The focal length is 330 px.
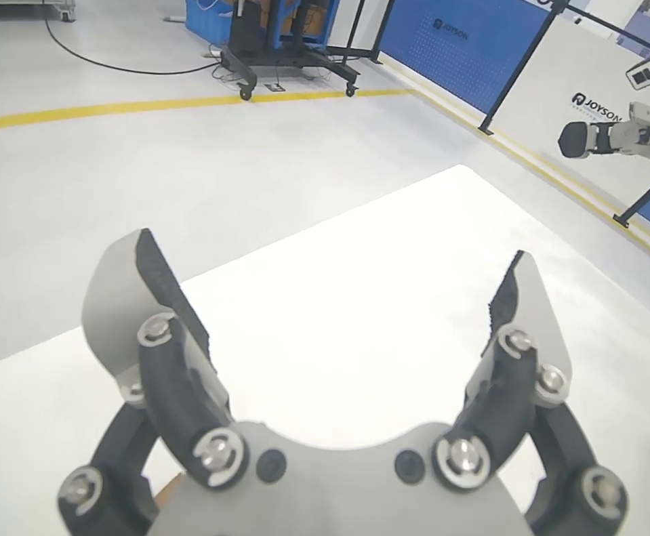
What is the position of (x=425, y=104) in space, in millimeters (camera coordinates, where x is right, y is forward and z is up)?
(990, 3008, 1620)

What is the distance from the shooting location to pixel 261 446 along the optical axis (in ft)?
0.211

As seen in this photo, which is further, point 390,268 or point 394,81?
point 394,81

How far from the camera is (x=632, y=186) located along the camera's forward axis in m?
2.319

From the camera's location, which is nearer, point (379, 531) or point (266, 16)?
point (379, 531)

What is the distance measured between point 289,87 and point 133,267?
2.617 meters

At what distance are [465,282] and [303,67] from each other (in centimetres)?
251.2

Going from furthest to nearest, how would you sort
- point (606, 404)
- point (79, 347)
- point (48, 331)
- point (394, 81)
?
point (394, 81), point (48, 331), point (606, 404), point (79, 347)

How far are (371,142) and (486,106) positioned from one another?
1624 mm

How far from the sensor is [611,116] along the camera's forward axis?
7.279 feet

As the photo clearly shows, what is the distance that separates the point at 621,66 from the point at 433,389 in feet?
10.263

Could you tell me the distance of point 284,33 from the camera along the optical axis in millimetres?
2499

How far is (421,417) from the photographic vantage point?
1.178 feet

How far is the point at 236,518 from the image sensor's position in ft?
0.181

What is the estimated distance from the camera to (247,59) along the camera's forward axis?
6.717 ft

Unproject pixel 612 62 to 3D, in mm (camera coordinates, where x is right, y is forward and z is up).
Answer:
(2175, 2072, 1541)

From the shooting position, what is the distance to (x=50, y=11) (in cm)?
212.8

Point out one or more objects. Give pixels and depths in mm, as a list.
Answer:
- white table [352,315]: 418 mm
